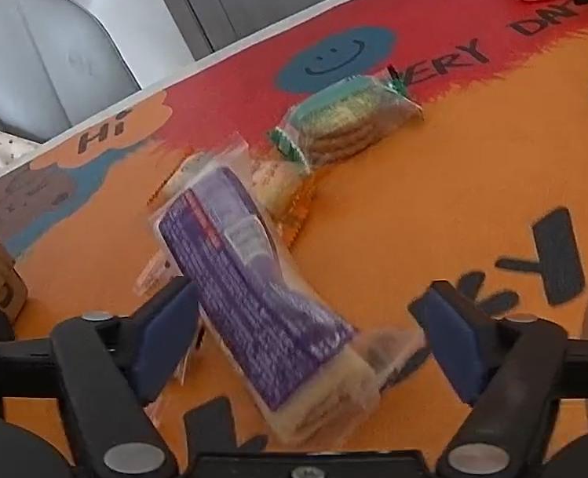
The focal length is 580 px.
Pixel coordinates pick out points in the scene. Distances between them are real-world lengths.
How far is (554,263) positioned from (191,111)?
0.322 m

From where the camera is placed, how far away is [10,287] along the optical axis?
32.1 centimetres

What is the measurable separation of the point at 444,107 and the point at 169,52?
5.725 feet

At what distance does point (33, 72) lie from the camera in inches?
35.84

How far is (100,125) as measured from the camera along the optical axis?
1.685 ft

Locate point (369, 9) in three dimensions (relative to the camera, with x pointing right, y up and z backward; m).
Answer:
(0.064, 0.192, -0.465)

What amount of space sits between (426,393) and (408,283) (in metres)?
0.053

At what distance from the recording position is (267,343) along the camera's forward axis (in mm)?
196

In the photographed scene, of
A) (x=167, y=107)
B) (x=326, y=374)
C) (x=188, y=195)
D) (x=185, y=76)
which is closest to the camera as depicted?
(x=326, y=374)

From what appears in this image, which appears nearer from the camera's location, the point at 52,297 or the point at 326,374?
the point at 326,374

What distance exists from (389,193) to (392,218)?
0.76 inches

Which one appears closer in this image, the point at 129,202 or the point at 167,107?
the point at 129,202

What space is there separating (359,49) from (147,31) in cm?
160.9

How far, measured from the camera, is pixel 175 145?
0.415 metres

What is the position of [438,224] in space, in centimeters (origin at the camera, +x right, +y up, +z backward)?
(6.3, 0.5, -25.1)

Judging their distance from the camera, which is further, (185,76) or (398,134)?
(185,76)

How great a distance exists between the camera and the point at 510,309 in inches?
7.99

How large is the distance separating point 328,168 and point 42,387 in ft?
0.784

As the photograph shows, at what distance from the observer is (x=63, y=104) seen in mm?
945

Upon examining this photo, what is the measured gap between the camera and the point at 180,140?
41.8 cm

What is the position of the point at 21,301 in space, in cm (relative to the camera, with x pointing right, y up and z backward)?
(-16.6, -4.3, -33.2)

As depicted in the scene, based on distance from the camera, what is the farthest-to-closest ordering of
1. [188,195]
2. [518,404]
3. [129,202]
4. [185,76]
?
[185,76] → [129,202] → [188,195] → [518,404]

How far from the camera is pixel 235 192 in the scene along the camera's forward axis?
9.25 inches
